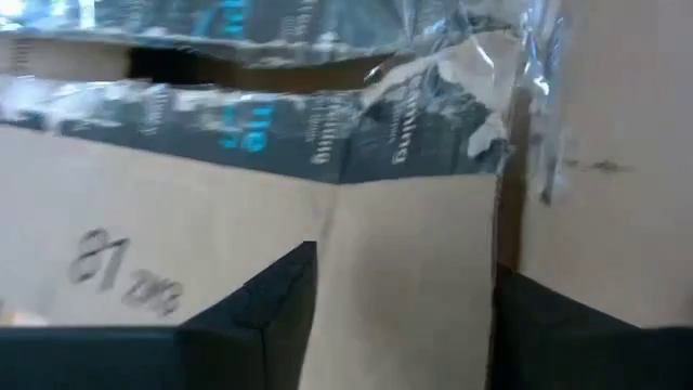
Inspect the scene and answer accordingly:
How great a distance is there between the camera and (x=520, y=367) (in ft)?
0.216

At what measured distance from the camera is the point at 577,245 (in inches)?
7.44

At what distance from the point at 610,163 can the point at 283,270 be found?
0.193 metres

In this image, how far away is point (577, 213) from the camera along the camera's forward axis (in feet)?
0.626

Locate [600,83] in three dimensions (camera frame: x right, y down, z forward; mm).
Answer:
(141, -64, 194)

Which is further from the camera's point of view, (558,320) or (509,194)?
(509,194)

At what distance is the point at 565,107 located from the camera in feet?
0.653

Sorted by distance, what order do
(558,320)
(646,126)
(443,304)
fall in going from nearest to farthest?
(558,320), (443,304), (646,126)

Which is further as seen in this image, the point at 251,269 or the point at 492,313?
the point at 251,269

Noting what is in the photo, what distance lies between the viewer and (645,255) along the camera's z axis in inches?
7.02

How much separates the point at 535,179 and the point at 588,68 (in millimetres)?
69

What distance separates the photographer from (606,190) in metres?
0.187

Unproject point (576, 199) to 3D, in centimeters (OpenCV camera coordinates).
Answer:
(12.6, 0.1, 19.2)

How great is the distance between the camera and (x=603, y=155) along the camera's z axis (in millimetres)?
190

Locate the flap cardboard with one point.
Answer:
[412,238]

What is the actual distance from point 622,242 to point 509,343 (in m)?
0.159

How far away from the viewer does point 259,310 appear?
0.063 metres

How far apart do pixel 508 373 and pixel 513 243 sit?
14.4 cm
